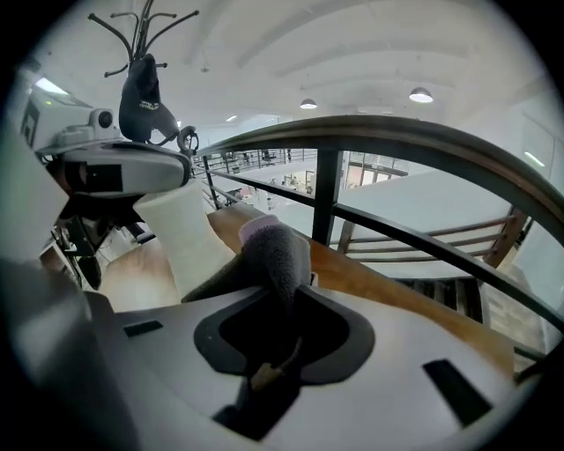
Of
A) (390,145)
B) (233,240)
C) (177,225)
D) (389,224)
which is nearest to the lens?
(177,225)

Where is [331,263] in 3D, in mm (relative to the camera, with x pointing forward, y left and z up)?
(279, -102, -91)

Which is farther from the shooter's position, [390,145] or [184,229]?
[390,145]

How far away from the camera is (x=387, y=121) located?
167 millimetres

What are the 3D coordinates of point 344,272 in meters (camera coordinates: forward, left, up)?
(0.257, -0.122, -0.105)

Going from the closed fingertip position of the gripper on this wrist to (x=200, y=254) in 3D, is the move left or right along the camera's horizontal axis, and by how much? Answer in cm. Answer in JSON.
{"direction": "left", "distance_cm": 6.8}

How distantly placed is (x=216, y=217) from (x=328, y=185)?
1.387 feet

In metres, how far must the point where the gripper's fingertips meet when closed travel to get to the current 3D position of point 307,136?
0.34

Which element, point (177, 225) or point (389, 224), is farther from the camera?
point (389, 224)

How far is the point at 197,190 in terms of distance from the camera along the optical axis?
92mm

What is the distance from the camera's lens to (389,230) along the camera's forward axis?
0.28 m

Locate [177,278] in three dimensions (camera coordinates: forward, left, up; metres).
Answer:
(0.095, 0.098, -0.051)

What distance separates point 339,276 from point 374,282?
7.4 centimetres

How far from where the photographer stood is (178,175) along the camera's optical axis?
76 millimetres

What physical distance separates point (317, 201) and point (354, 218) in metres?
0.12

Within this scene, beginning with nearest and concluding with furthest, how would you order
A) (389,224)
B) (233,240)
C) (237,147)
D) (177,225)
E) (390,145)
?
1. (177,225)
2. (390,145)
3. (389,224)
4. (233,240)
5. (237,147)

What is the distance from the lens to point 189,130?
2.145ft

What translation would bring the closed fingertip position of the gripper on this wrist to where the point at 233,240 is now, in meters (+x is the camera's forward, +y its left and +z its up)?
(0.262, 0.147, 0.004)

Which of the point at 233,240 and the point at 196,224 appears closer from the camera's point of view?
the point at 196,224

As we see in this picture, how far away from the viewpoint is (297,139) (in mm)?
326

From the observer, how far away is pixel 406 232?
249 mm

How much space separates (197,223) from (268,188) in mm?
504

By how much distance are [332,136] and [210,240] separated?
30.9 cm

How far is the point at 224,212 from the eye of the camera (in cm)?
51.7

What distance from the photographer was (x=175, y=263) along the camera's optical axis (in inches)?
3.69

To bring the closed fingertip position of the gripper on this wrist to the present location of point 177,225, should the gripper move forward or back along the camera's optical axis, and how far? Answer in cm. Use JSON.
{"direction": "back", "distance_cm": 2.2}

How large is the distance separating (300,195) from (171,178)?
1.333 ft
